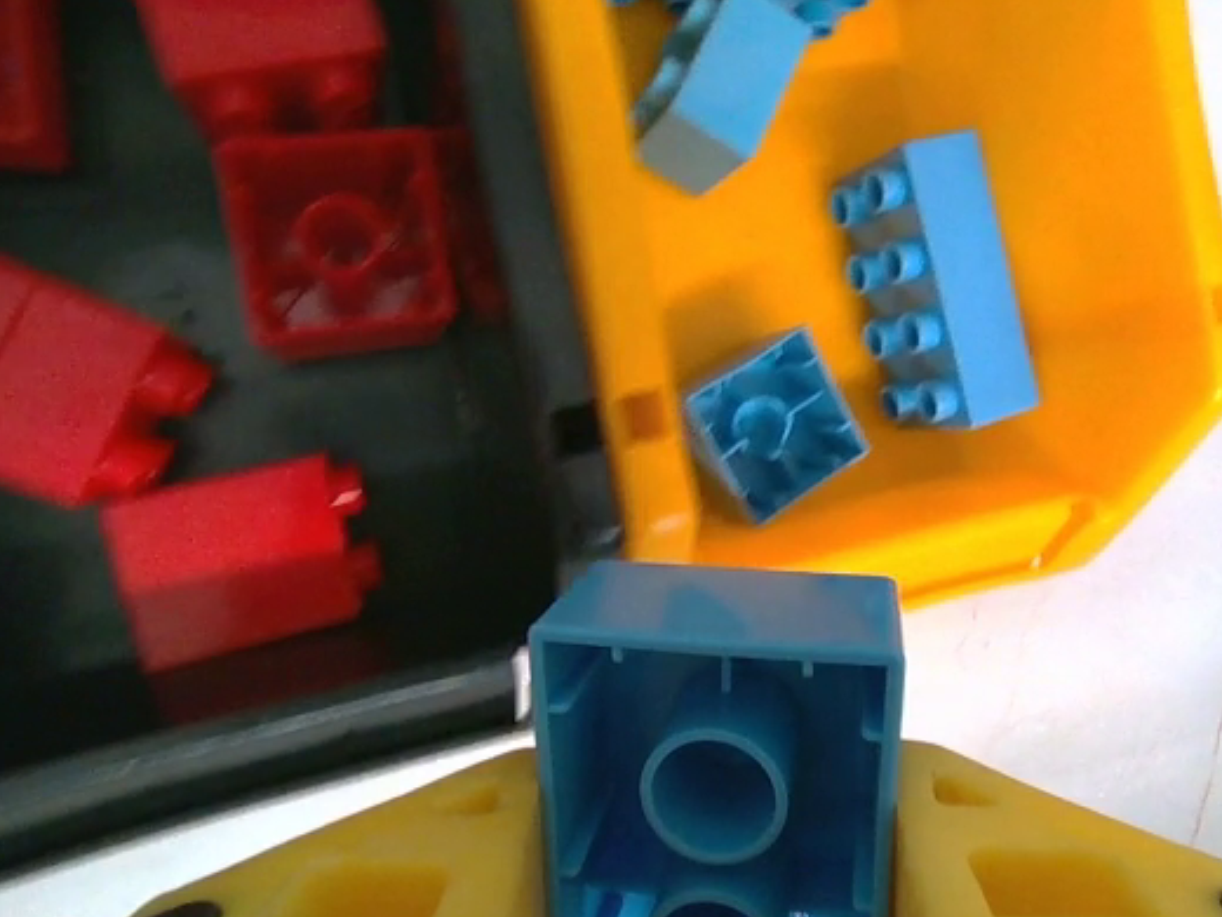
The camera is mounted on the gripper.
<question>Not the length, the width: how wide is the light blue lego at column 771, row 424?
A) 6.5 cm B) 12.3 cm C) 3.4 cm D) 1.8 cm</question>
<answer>C</answer>
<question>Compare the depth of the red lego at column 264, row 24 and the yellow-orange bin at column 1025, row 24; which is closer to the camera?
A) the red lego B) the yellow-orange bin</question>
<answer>A</answer>
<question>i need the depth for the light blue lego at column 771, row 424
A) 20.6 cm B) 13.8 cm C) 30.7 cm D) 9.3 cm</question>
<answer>A</answer>
